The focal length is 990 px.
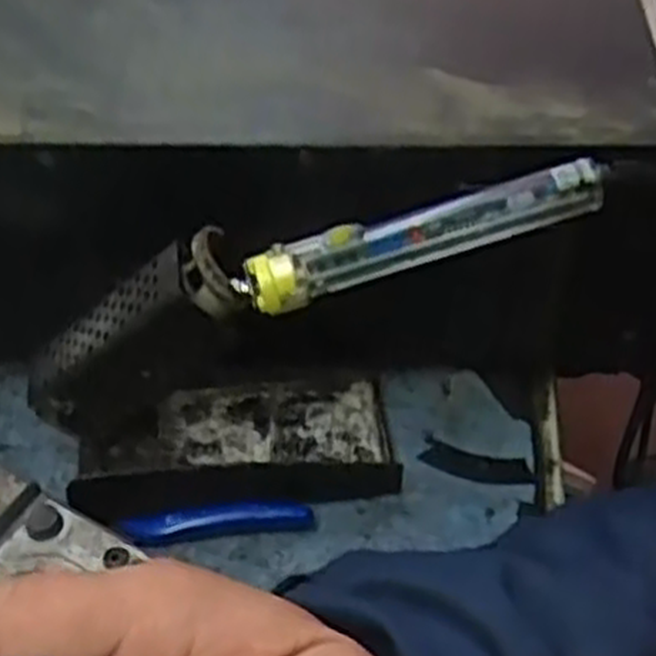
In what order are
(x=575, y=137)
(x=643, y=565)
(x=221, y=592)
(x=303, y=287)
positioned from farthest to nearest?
(x=575, y=137), (x=303, y=287), (x=643, y=565), (x=221, y=592)

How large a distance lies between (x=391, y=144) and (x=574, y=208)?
89mm

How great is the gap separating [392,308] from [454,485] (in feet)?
0.315

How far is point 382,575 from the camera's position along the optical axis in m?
0.315

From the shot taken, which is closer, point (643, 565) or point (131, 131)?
point (643, 565)

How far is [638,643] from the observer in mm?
310

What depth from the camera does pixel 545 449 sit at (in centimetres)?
55.4

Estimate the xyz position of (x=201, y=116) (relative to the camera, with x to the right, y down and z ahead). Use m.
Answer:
(-0.061, -0.098, 0.488)

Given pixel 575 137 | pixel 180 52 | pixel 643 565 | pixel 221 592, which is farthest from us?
pixel 180 52

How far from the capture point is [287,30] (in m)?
0.564

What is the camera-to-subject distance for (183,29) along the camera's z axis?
0.529 metres

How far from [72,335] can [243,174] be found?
106 mm

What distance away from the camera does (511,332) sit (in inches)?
20.68

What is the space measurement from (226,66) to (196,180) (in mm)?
88

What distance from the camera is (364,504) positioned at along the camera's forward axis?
48.1 cm

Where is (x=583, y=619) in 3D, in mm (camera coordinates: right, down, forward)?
(83, 94, 313)

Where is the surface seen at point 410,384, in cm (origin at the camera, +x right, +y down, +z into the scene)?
(4.4, 3.2, 54.3)

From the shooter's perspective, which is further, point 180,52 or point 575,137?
point 180,52

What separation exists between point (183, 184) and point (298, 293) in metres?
0.086

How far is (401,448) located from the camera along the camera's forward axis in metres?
0.508

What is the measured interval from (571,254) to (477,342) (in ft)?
0.275

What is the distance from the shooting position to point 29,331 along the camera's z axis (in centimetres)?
53.5

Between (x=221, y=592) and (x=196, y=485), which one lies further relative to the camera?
(x=196, y=485)
